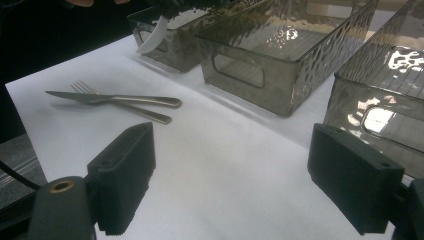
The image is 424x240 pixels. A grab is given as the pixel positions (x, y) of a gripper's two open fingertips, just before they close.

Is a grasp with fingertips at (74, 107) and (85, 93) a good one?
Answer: Yes

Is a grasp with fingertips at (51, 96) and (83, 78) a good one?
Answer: No

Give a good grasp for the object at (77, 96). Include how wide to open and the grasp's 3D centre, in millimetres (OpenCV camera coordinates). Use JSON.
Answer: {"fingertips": [[86, 110], [104, 92]], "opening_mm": 47, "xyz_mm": [-183, -30, 342]}

